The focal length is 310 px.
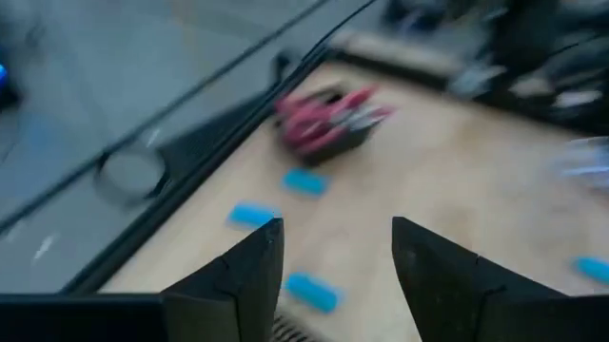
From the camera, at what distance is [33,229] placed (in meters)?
1.340

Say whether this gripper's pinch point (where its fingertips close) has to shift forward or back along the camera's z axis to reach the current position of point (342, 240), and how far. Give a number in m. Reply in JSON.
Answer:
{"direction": "forward", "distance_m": 0.261}

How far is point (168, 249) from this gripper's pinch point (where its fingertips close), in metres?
0.299

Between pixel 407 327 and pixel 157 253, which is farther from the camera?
pixel 157 253

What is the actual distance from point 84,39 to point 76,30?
0.200 meters

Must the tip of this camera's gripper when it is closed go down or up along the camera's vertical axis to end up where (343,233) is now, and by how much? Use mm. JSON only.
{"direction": "down", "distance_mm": 53}

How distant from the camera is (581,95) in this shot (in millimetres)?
563

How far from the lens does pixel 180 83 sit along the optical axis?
7.118 ft

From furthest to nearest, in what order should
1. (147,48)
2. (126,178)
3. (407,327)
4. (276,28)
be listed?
(276,28) → (147,48) → (126,178) → (407,327)

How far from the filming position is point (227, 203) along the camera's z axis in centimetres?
39.8

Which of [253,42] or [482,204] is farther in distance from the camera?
[253,42]

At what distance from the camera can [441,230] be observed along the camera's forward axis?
1.277 feet

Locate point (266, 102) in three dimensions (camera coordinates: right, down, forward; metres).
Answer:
(-0.069, -0.124, 0.531)

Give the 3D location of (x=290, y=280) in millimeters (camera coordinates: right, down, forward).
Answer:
(-18, 115, 330)

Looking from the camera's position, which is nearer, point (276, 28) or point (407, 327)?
point (407, 327)

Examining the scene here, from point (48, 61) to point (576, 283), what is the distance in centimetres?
308.0

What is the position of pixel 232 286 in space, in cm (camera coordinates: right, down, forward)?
(-1.5, 2.2, 6.1)

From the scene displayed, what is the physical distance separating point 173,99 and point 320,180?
75.34 inches

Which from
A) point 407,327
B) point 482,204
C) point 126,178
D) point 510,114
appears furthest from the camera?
point 126,178

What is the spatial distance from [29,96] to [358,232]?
97.94 inches

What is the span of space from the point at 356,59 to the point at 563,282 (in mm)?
524

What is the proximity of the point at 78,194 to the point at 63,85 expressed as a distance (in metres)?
1.050

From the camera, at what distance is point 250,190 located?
1.365 feet

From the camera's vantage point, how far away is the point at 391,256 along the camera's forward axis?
14.19 inches

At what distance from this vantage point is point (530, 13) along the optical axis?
0.506 metres

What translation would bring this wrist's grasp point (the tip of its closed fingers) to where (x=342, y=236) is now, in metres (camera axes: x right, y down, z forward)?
(0.032, 0.056, 0.265)

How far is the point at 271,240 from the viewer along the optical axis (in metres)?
0.085
